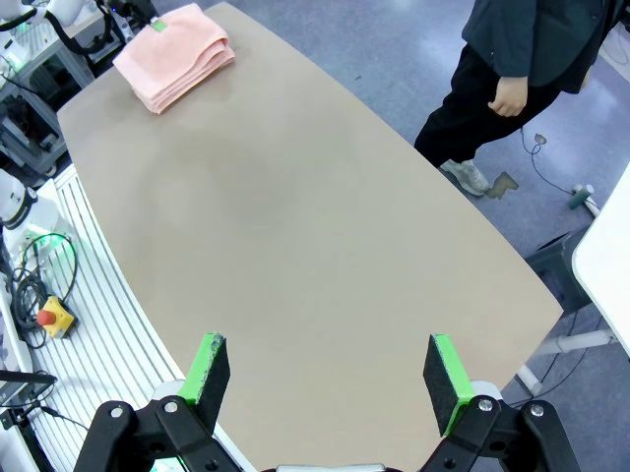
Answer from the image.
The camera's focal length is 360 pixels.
Answer this for the image: the surface at x=333, y=14 closer to the camera than the surface at x=410, y=103?
No

Is the surface at x=207, y=47 farther from the camera than the surface at x=313, y=23, or is it the other way around?
The surface at x=313, y=23

Of the surface at x=444, y=74 and the surface at x=285, y=420, which has the smaller depth?
The surface at x=285, y=420

How far away does the surface at x=318, y=39 sit from the point where this was shot?
200 centimetres

Taking depth into account, what's the distance between the surface at x=318, y=39 and the surface at x=313, y=23?
19 centimetres

